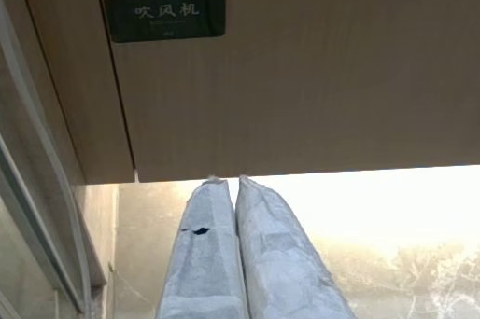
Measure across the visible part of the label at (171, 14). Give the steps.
True span ≈ 9.8 cm
Edges: (106, 19), (224, 11)
Apparent span = √((224 − 106)² + (19 − 11)²) = 118 px
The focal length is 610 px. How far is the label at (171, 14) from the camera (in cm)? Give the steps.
Distance from the camera = focal length × true span ÷ apparent span = 610 × 9.8 ÷ 118 = 50.7 cm
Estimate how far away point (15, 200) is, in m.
0.553
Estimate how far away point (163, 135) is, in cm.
63.4
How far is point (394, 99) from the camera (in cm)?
60.2
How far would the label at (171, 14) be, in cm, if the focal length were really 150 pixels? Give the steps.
Distance from the camera = focal length × true span ÷ apparent span = 150 × 9.8 ÷ 118 = 12.5 cm
